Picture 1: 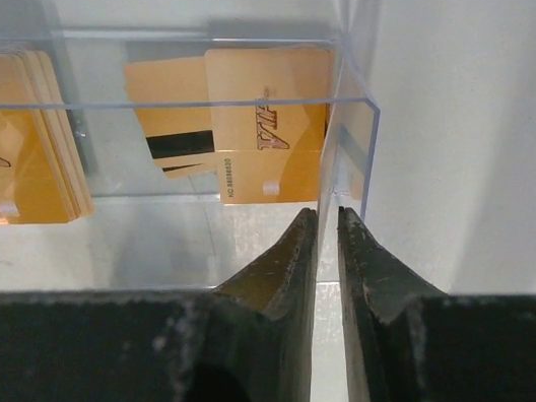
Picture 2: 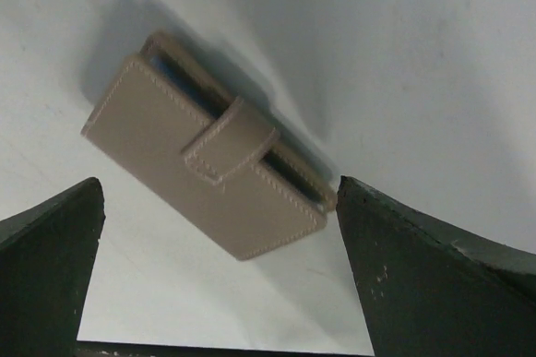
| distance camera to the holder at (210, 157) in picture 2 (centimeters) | 16.1 |
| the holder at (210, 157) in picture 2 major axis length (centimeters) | 10.2 |
